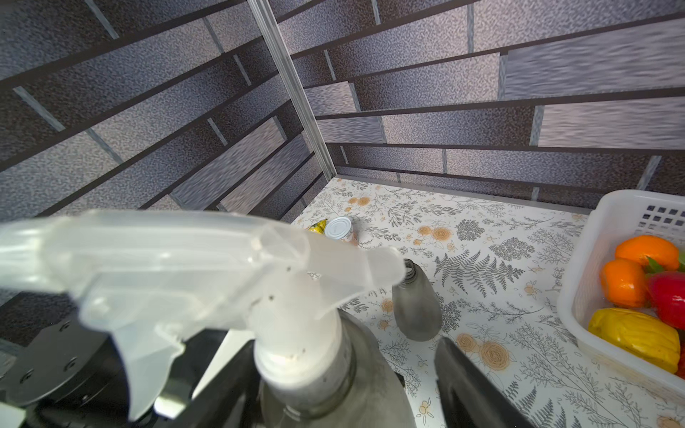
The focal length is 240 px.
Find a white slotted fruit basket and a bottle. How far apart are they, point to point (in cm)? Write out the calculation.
White slotted fruit basket: pixel (624, 205), depth ≈ 36.8 cm
Bottle: pixel (417, 311), depth ≈ 36.9 cm
Difference across the image ≈ 35.3 cm
Depth difference = 36.9 − 36.8 = 0.1 cm
Total distance = √(difference across the image² + depth difference²) = √(35.3² + 0.1²) = 35.3 cm
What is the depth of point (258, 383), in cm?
9.4
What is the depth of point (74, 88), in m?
0.426
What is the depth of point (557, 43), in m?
0.388
